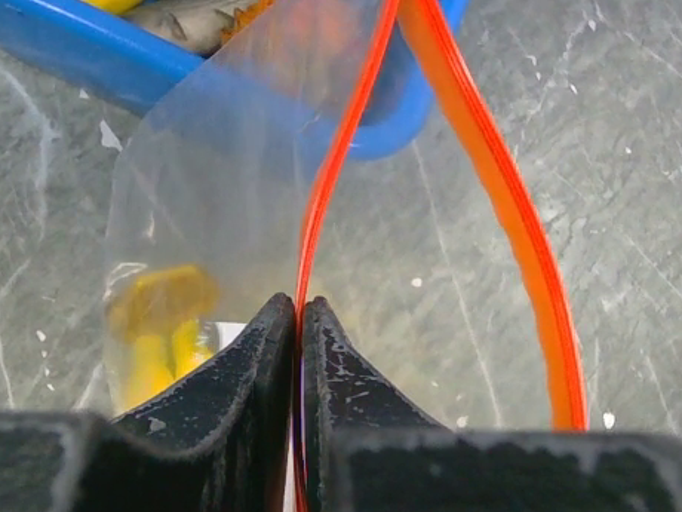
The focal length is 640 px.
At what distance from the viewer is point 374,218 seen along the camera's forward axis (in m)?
0.447

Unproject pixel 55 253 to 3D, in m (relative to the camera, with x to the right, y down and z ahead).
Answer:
(-0.176, -0.002, 0.389)

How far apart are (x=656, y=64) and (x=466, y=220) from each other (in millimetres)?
252

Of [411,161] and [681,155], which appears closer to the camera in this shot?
[411,161]

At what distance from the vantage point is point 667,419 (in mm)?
453

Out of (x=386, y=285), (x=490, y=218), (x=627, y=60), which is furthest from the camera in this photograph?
(x=627, y=60)

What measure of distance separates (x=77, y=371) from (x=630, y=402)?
1.194 feet

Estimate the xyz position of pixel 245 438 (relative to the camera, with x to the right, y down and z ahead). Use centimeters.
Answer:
(-1.1, 2.0, 7.1)

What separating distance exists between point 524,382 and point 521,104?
219 mm

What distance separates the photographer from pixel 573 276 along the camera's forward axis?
47.0 centimetres

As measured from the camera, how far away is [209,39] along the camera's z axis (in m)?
0.408

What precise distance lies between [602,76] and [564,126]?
7.0 centimetres

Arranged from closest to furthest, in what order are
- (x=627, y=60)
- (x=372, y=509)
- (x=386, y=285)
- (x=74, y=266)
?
(x=372, y=509) < (x=74, y=266) < (x=386, y=285) < (x=627, y=60)

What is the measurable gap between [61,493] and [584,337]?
0.466m

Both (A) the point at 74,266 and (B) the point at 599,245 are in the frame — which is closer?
(A) the point at 74,266

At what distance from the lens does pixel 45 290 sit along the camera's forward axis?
380 mm

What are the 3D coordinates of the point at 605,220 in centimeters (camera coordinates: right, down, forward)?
(20.2, -2.8, 49.3)

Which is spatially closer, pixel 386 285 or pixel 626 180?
pixel 386 285

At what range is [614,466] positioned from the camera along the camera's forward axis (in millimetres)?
33

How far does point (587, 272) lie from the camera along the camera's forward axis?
475 mm

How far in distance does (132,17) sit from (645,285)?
409 millimetres

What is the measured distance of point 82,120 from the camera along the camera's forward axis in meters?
0.419

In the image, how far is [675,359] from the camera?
46.9cm
